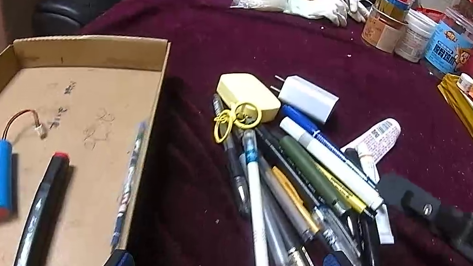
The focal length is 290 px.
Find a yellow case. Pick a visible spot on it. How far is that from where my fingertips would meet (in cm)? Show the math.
Where the fingertips would meet: pixel (228, 250), depth ≈ 13.1 cm
Yellow case: pixel (248, 96), depth ≈ 27.4 cm
Ahead = object depth − fingertip depth = 27.4 − 13.1 = 14.3 cm
Right of the fingertips ≈ 2.0 cm
Down from the fingertips ≈ -11.3 cm
Distance = √(ahead² + right² + down²) = √(14.3² + 2.0² + (-11.3)²) = 18.3 cm
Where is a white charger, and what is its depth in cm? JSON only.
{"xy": [310, 96], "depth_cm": 27.5}
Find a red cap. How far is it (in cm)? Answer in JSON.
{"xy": [62, 155], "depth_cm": 18.9}
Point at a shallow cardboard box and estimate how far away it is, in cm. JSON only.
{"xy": [94, 51], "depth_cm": 27.1}
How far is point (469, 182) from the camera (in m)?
0.296
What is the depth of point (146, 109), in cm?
25.5
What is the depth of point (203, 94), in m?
0.295
